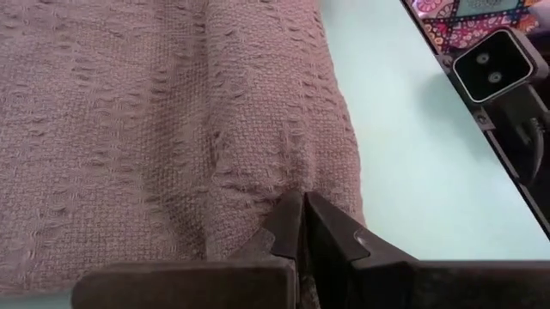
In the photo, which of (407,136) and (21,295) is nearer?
(21,295)

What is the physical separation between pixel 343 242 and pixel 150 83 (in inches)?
5.04

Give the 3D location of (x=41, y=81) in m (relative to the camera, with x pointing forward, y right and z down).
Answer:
(0.130, -0.111, -0.036)

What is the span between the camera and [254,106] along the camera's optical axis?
0.12m

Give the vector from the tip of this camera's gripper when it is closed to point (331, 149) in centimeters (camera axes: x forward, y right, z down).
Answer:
(0.8, 1.3, -2.2)

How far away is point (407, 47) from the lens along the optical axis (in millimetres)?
251

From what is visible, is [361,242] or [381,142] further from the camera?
[381,142]

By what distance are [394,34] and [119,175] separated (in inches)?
9.87

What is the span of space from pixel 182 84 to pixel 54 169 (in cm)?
7.0

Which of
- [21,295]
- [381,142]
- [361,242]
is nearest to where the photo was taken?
[361,242]

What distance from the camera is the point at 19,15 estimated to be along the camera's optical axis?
138 millimetres

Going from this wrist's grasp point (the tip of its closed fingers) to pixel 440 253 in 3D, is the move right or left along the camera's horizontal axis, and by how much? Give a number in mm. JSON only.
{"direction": "right", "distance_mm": 83}

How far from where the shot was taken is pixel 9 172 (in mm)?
113

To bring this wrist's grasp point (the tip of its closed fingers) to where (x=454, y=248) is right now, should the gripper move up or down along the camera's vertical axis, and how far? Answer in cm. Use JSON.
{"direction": "down", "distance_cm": 3.5}

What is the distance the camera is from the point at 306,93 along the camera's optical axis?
125 mm

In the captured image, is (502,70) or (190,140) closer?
(190,140)

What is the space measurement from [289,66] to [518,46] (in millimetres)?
190

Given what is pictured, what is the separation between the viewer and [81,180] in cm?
11.9

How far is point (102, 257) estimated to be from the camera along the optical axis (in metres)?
0.11

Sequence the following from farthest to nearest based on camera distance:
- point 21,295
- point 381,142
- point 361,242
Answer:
point 381,142 > point 21,295 > point 361,242

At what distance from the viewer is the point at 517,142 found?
222 millimetres

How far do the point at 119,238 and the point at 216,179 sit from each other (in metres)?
0.05

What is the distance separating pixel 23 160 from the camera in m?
0.12

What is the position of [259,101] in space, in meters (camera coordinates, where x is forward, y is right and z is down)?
(0.118, -0.007, -0.024)

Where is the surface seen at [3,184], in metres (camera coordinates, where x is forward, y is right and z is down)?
(0.111, -0.110, 0.011)

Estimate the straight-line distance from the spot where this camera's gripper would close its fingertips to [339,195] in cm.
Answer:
1.5

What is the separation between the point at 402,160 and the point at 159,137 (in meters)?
0.15
